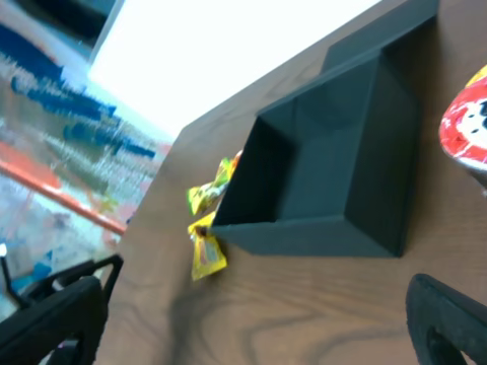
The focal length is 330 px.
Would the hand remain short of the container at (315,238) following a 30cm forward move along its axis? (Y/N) N.
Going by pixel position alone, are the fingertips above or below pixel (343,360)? Above.
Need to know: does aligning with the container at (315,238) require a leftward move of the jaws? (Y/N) N.
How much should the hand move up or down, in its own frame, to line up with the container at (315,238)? 9.8cm down.
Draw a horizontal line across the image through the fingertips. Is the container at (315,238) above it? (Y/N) Y.
